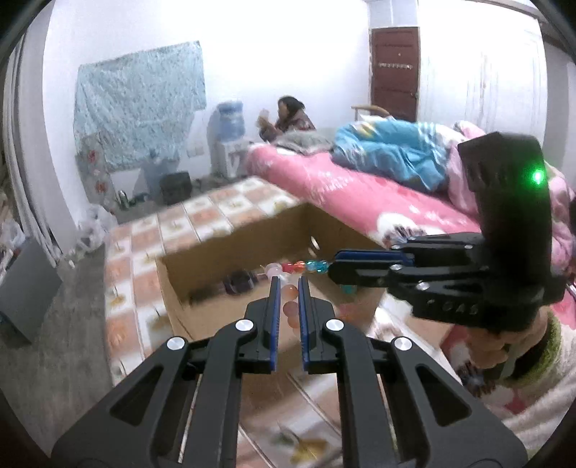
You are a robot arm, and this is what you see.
<question>For my depth test, please say which of the spot at (383, 53) and the spot at (450, 130) is the farther object.
A. the spot at (450, 130)
B. the spot at (383, 53)</question>
<answer>B</answer>
<question>The spot at (438, 98) to the spot at (383, 53), how far?
A. 1.05 m
B. 0.50 m</question>
<answer>A</answer>
<question>What depth does the camera see the spot at (308, 143) at?
A. 0.95 m
B. 3.82 m
C. 1.91 m
D. 7.63 m</question>
<answer>A</answer>
<question>the depth at the spot at (194, 183)?
A. 4.15 m
B. 2.05 m</question>
<answer>B</answer>
<question>The spot at (308, 143) from the spot at (450, 130), distance?
A. 0.64 m
B. 1.24 m</question>
<answer>A</answer>
<question>Tell me which of the spot at (302, 408) and the spot at (438, 98) is more distant from the lens.
A. the spot at (438, 98)
B. the spot at (302, 408)</question>
<answer>A</answer>
